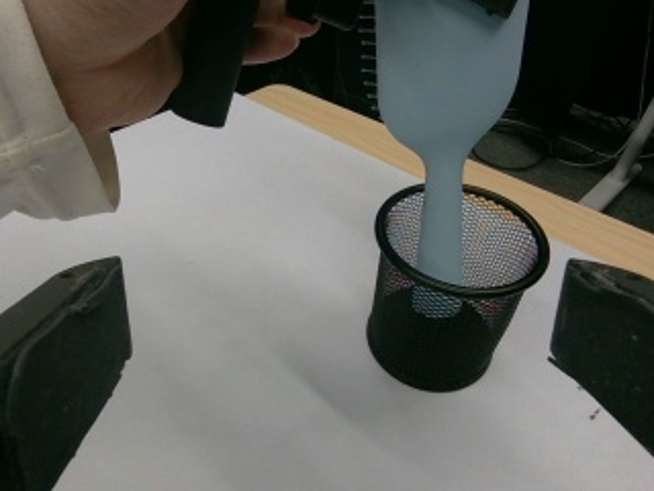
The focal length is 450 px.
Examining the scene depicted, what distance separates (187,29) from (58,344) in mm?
152

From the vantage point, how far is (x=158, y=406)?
0.27 meters

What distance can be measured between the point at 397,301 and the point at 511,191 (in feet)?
0.94

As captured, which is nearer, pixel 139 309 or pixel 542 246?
pixel 542 246

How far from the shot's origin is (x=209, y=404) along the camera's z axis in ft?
0.88

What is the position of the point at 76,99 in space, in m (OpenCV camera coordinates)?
(-0.083, -0.048, 0.142)

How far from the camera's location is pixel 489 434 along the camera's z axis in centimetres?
26.1

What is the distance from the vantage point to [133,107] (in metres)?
0.16

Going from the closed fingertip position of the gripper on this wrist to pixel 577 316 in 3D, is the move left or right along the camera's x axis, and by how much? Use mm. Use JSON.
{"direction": "right", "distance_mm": 43}

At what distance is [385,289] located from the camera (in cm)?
25.5

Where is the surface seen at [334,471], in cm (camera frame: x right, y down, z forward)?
(0.4, 12.3, 24.3)

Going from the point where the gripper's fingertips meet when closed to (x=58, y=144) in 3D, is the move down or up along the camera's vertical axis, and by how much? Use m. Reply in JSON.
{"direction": "up", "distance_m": 0.039}

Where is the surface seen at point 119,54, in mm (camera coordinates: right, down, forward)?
(-66, -61, 137)

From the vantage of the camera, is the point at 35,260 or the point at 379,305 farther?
the point at 35,260

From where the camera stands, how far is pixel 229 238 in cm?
38.1

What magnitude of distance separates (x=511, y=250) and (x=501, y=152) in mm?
1576

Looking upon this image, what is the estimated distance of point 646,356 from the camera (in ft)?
0.23

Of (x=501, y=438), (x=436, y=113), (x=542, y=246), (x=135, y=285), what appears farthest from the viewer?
(x=135, y=285)

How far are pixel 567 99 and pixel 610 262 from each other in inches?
50.57

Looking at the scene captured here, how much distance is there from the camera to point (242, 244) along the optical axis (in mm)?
375

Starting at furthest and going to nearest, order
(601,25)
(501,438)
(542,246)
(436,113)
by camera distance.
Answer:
(601,25) → (501,438) → (542,246) → (436,113)

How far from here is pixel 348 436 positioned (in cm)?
25.7

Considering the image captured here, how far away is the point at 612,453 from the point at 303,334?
0.19m

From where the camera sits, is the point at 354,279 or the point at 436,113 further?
the point at 354,279

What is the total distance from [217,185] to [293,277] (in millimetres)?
148

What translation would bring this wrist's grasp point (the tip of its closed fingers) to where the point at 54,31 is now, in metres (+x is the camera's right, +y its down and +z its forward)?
(-0.081, -0.069, 0.011)

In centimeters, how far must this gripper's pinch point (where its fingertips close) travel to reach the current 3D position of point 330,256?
25.4
